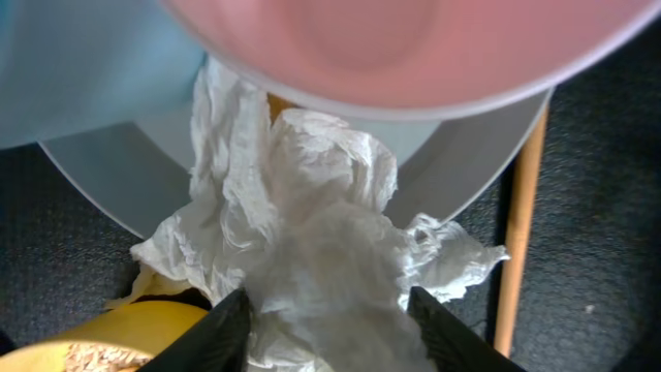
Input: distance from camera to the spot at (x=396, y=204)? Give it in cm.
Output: 12.9
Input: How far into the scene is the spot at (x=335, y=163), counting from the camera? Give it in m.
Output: 0.097
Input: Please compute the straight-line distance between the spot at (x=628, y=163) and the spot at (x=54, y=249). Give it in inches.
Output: 9.6
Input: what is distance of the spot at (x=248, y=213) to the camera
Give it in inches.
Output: 3.8
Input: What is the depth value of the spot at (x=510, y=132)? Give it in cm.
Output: 12.4
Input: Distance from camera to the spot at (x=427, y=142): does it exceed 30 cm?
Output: No
